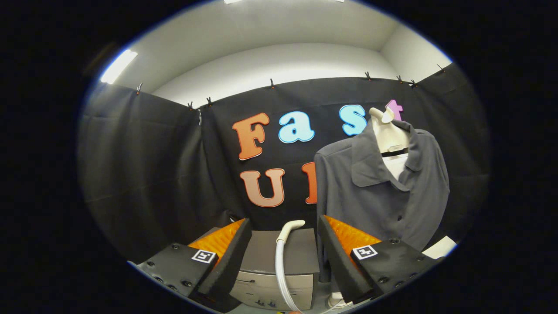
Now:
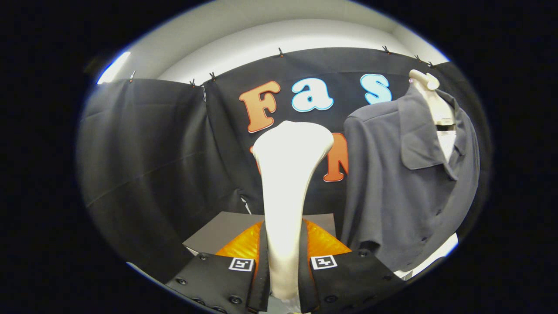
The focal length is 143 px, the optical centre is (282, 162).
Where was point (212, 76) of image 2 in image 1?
[209, 102]
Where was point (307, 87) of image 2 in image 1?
[292, 120]
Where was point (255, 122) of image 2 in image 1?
[246, 150]
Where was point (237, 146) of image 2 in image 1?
[228, 171]
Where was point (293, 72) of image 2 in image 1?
[281, 104]
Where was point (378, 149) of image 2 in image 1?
[334, 175]
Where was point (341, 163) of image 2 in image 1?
hidden
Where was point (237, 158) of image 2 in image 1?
[227, 182]
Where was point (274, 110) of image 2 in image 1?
[263, 140]
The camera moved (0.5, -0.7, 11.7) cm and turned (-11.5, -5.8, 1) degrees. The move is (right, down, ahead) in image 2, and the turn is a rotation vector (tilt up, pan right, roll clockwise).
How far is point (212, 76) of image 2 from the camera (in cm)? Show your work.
Same point in image 1: (209, 102)
Lens distortion: too large to triangulate
Estimated depth ~ 87.8 cm
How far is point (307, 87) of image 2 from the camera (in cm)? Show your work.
Same point in image 1: (292, 120)
Lens distortion: too large to triangulate
Estimated depth ~ 74.0 cm
